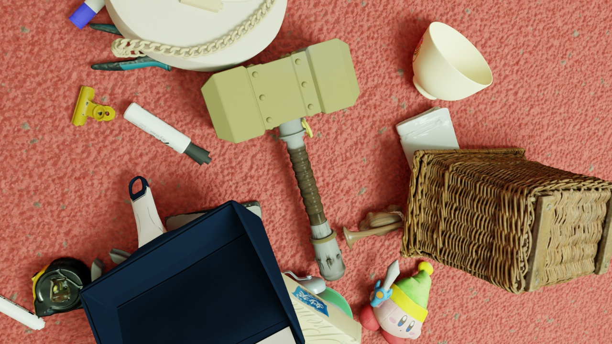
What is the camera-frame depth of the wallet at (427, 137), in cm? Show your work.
Edges: (401, 145), (453, 125)
True size across the line of sight ≈ 8.6 cm
Size in the image = √((453 − 401)² + (145 − 125)²) = 56 px
Focal length ≈ 440 px
Depth = focal length × true size / size in the image = 440 × 8.6 / 56 = 67.6 cm
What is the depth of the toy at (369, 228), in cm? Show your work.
Edges: (344, 237), (402, 213)
True size across the line of sight ≈ 9.7 cm
Size in the image = √((402 − 344)² + (237 − 213)²) = 63 px
Depth = focal length × true size / size in the image = 440 × 9.7 / 63 = 67.7 cm
